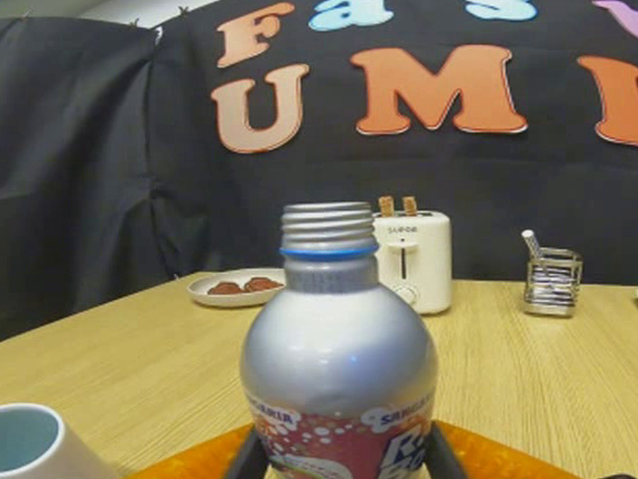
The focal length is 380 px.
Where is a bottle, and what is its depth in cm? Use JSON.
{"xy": [337, 351], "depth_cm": 10.4}
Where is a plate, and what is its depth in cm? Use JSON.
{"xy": [248, 298], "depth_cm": 64.5}
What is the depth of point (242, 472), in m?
0.11
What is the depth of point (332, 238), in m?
0.11
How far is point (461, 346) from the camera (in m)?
0.43
